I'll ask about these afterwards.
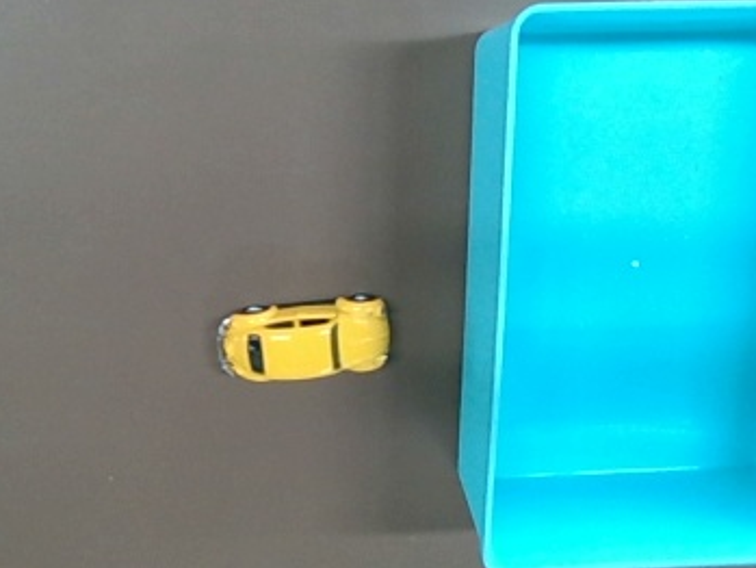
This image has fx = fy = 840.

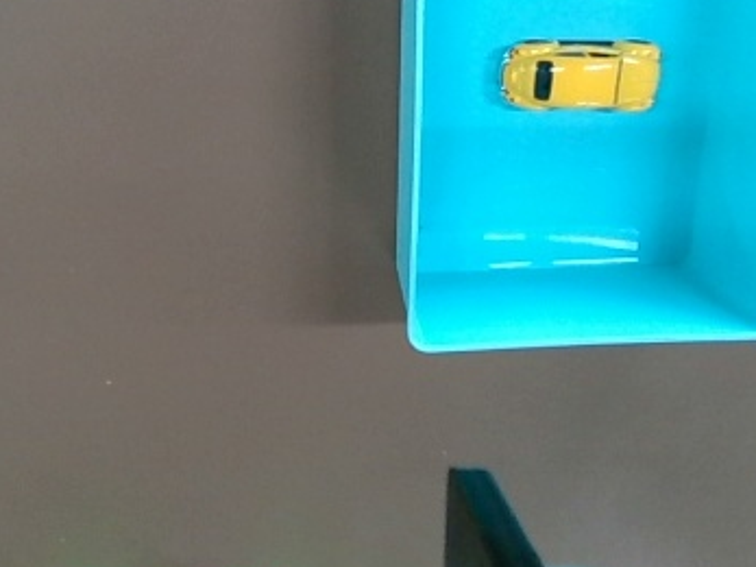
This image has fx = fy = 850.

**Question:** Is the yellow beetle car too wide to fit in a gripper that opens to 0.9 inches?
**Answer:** Yes.

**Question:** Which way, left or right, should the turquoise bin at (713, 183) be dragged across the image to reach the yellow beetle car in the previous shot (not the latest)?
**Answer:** left

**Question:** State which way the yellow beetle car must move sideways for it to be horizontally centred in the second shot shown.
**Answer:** left

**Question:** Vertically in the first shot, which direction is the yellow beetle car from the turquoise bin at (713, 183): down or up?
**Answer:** down

